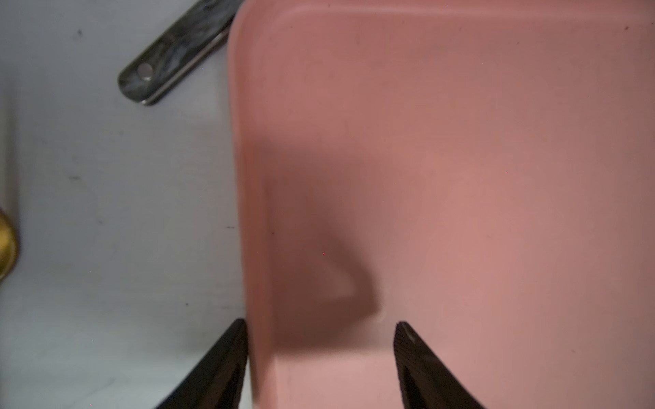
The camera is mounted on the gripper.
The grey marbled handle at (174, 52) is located 11.6 cm from the end effector's fingertips.
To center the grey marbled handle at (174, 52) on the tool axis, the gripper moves 5.5 cm left and 9.5 cm up.
